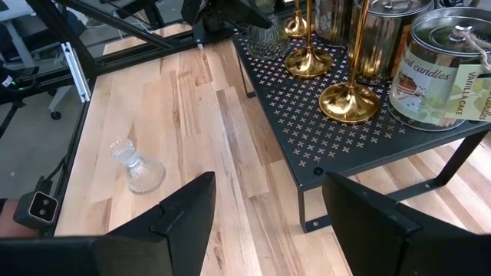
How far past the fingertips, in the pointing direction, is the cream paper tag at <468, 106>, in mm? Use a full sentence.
The approach depth from the fingertips to the cream paper tag at <468, 106> is about 107 mm.
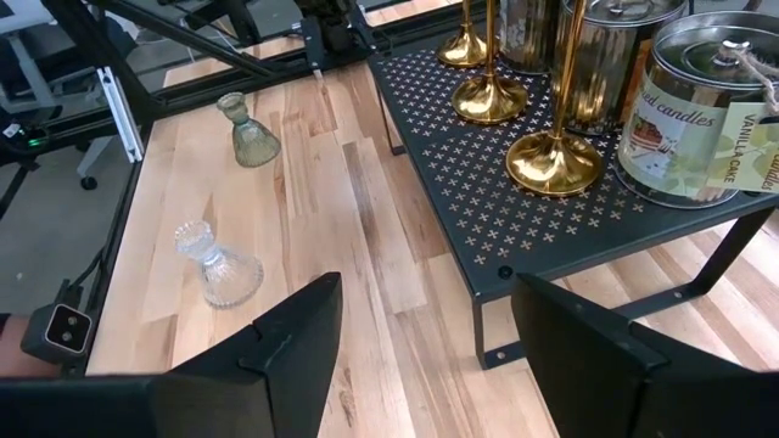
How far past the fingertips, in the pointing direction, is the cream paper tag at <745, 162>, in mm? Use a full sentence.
The approach depth from the fingertips to the cream paper tag at <745, 162> is about 106 mm.
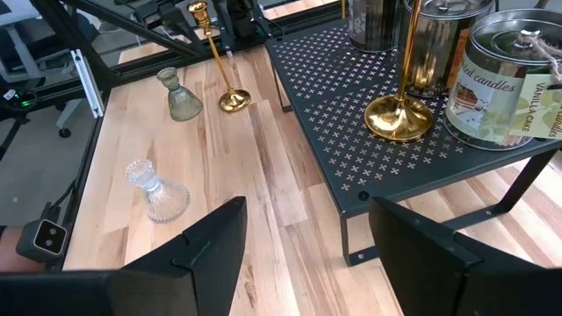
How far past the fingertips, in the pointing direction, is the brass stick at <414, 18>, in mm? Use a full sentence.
The approach depth from the fingertips to the brass stick at <414, 18> is about 148 mm.
